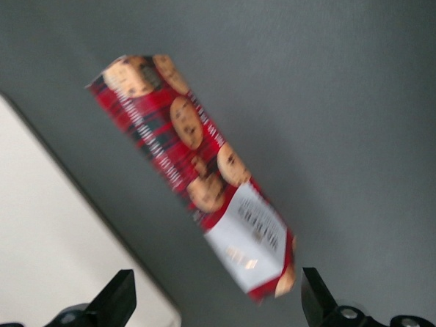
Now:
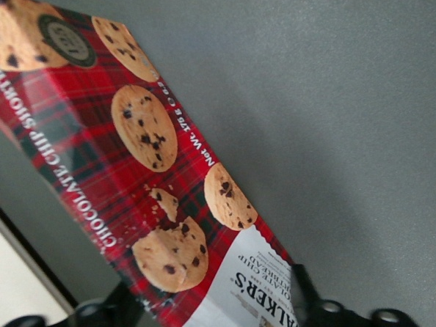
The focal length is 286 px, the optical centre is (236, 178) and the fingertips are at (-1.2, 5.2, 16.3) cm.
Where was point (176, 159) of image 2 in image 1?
[202, 141]
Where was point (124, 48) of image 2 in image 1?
[170, 72]
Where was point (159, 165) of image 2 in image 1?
[193, 145]
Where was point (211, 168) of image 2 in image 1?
[221, 147]
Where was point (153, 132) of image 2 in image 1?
[189, 125]
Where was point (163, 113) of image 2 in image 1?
[193, 112]
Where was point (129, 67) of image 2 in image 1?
[174, 85]
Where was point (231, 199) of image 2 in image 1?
[234, 166]
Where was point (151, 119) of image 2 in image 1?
[188, 116]
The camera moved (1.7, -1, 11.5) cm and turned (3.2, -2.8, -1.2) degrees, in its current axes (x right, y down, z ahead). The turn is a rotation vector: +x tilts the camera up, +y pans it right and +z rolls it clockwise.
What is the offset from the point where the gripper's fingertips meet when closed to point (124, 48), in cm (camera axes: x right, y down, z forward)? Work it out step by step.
In image 1: (170, 72)
Lens distortion: small
With the camera's turn undone = (170, 72) rotated by (-3.2, 2.8, 1.2) degrees = (188, 90)
Parallax in x = 188 - 124 = 64 px
Pixels from centre = 188 - 236 = -48 px
Depth = (focal length × move right - pixels from centre × move ahead) / parallax = (286 × 1.7 - (-48) × 11.5) / 64 = (486.2 - (-552)) / 64 = 1038.2 / 64 = 16.2 cm
Right of the camera = (x - centre x) × depth / focal length = (124 - 236) × 16.2 / 286 = -6.3 cm
Down from the camera = (y - centre y) × depth / focal length = (48 - 178) × 16.2 / 286 = -7.4 cm
Offset = (right, down, depth) - fingertips = (-6.3, -7.4, 16.2) - (-1.2, 5.2, 16.3) = (-5.1, -12.6, -0.1) cm
Is that point where the fingertips would close? no
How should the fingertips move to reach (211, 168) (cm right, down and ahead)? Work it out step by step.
In image 1: (221, 147)
Lens distortion: small
With the camera's turn undone = (221, 147) rotated by (-3.2, 2.8, 1.2) degrees = (236, 163)
Parallax in x = 236 - 211 = 25 px
Pixels from centre = 236 - 236 = 0 px
Depth = (focal length × move right - pixels from centre × move ahead) / parallax = (286 × 1.7 - 0 × 11.5) / 25 = (486.2 - 0) / 25 = 486.2 / 25 = 19.4 cm
Right of the camera = (x - centre x) × depth / focal length = (211 - 236) × 19.4 / 286 = -1.7 cm
Down from the camera = (y - centre y) × depth / focal length = (168 - 178) × 19.4 / 286 = -0.7 cm
Offset = (right, down, depth) - fingertips = (-1.7, -0.7, 19.4) - (-1.2, 5.2, 16.3) = (-0.5, -5.9, 3.1) cm
Is that point where the fingertips would close? no
